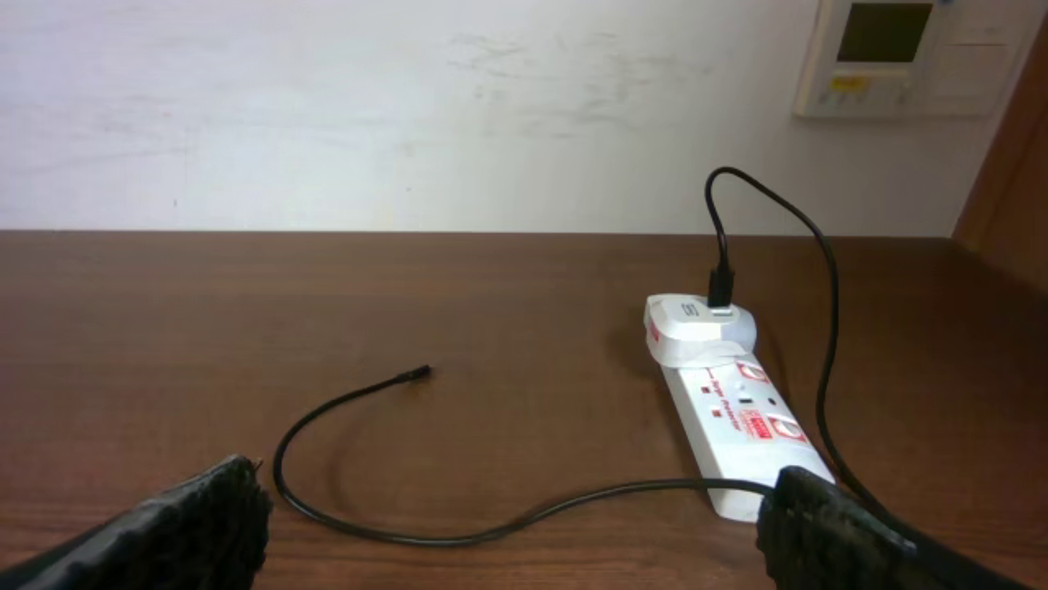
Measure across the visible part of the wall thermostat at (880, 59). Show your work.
True span ~ 22.6 cm
Edge pixels: (806, 59), (1016, 59)
Span in the image = 1016 - 806 = 210 px
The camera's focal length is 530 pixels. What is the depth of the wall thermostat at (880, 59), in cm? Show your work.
Depth = focal length * true span / span in the image = 530 * 22.6 / 210 = 57.0 cm
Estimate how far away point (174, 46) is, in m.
0.522
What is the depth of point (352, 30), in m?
0.519
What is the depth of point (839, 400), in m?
0.380
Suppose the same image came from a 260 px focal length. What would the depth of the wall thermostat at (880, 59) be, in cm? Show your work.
Depth = focal length * true span / span in the image = 260 * 22.6 / 210 = 28.0 cm
